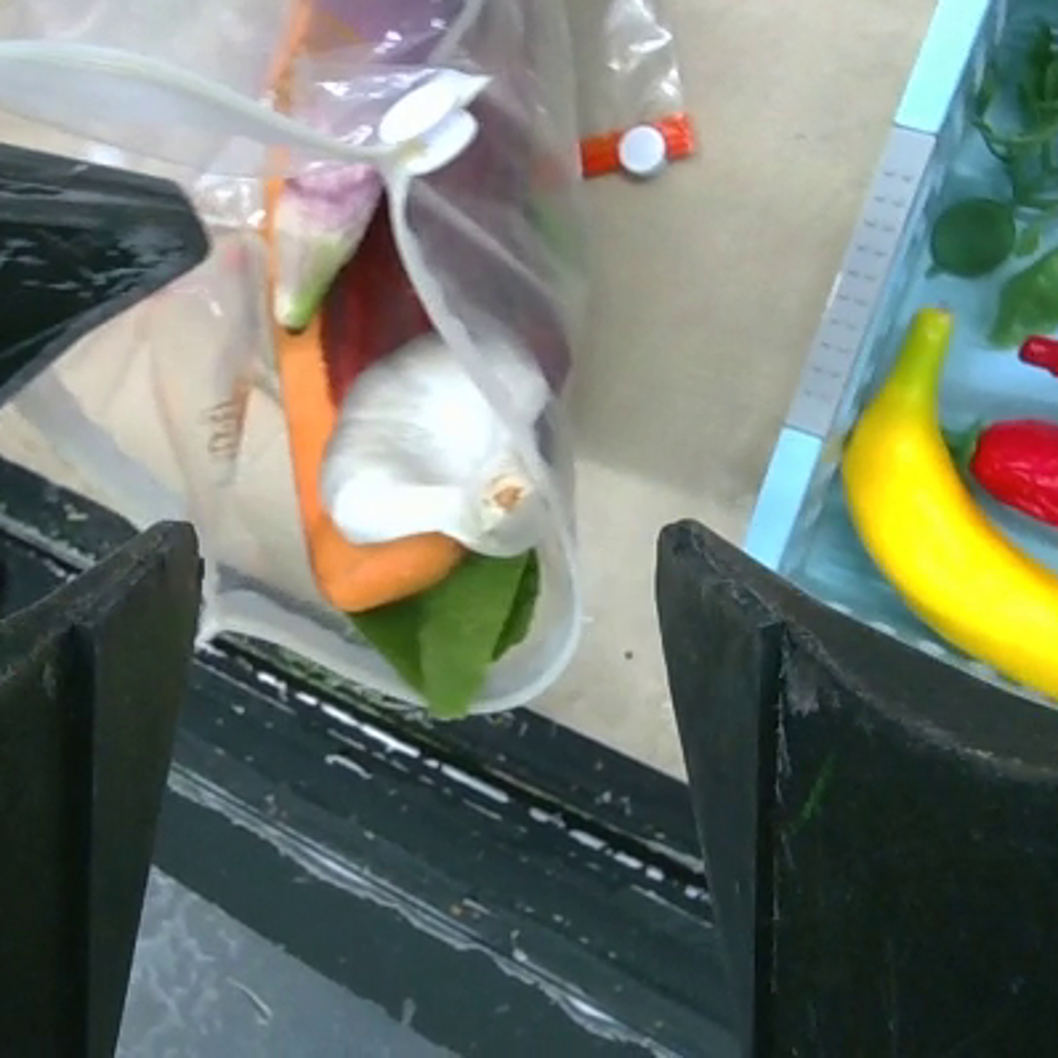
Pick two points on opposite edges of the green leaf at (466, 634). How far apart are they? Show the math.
Physical size ≈ 3.7 cm
Endpoints: (397, 671), (536, 598)
Size in the image = √((536 − 397)² + (671 − 598)²) = 157 px
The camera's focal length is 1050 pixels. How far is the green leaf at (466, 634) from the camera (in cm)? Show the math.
Depth = focal length × physical size / size in the image = 1050 × 3.7 / 157 = 24.7 cm
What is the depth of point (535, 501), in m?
0.223
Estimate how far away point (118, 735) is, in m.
0.109
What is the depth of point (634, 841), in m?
0.385
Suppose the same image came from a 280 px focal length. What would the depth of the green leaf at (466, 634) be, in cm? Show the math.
Depth = focal length × physical size / size in the image = 280 × 3.7 / 157 = 6.6 cm
